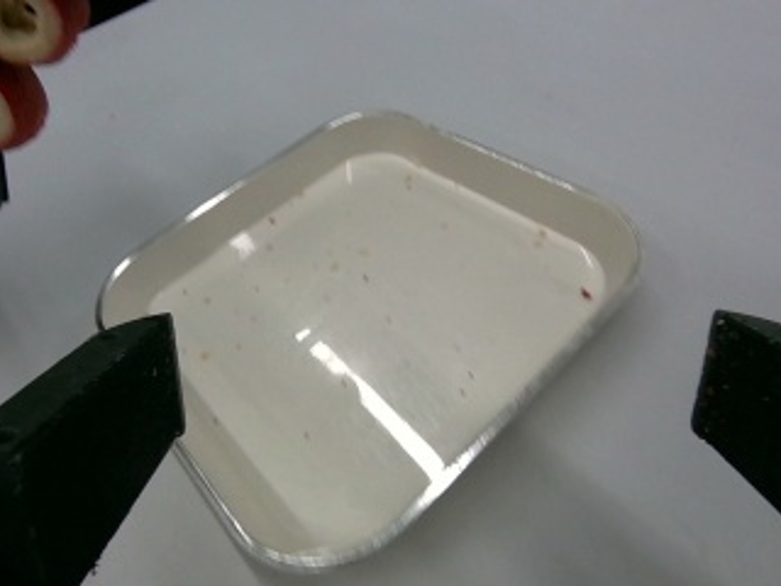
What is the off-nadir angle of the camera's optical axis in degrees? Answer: 41°
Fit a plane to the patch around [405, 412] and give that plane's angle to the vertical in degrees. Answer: 90°
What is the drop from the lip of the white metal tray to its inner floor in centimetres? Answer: 1.5 cm
